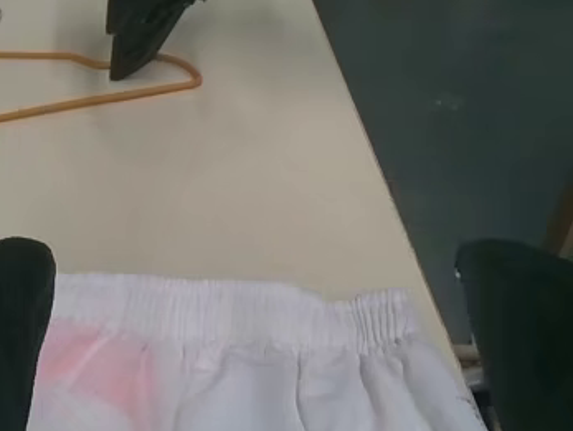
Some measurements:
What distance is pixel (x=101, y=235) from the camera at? 30 cm.
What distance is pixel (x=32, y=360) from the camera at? 9 cm.
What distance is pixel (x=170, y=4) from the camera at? 40 cm.
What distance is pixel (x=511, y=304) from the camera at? 9 cm.
